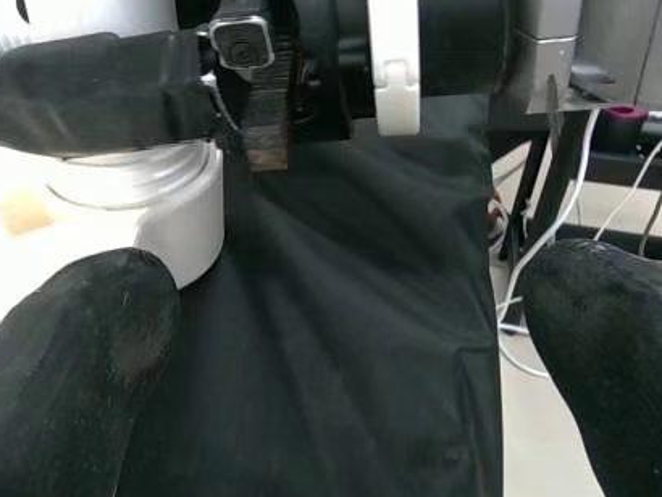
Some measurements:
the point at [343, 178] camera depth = 9.5 inches
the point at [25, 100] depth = 5.0 inches
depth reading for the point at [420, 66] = 5.6 inches
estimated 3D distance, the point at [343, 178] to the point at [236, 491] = 4.8 inches
